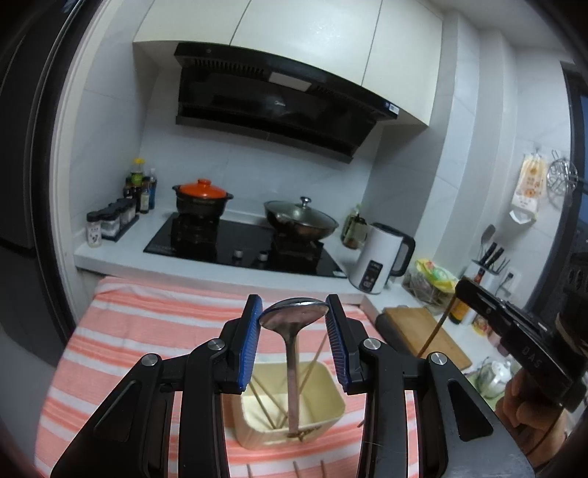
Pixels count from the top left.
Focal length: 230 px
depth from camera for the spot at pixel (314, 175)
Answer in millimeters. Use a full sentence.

The z-distance from the camera to the spot at pixel (314, 175) is 1169 mm.

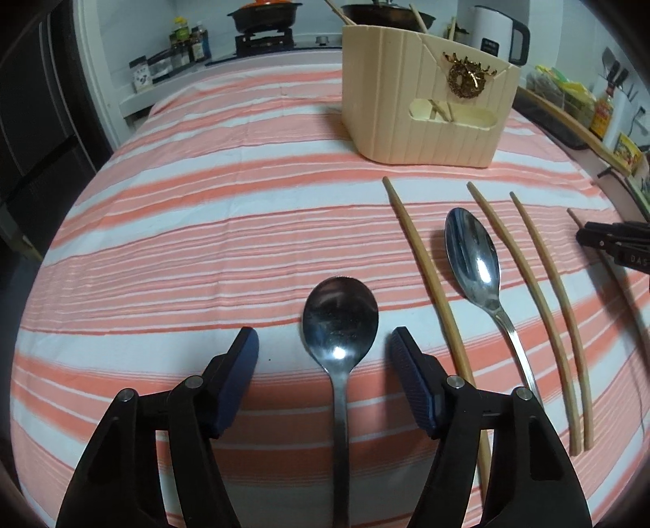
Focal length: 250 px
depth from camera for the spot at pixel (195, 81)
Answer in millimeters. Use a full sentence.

The z-distance from the camera to the spot at pixel (195, 81) is 422 mm.

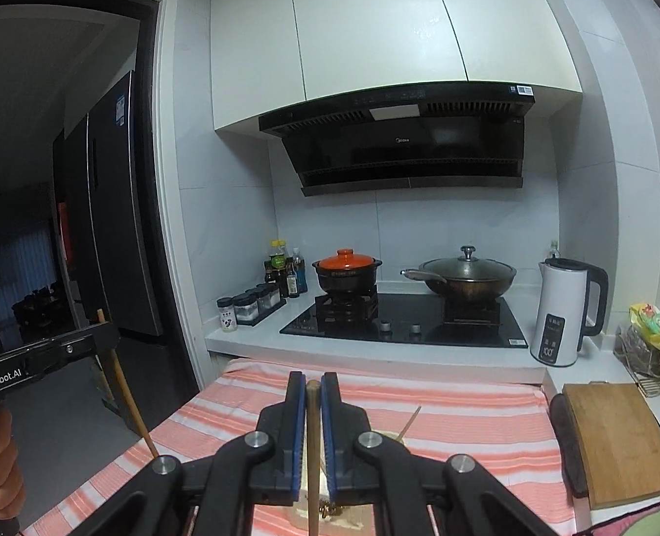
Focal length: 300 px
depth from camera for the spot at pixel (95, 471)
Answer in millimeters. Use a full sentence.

The z-distance from the camera to the spot at pixel (95, 471) is 997 mm.

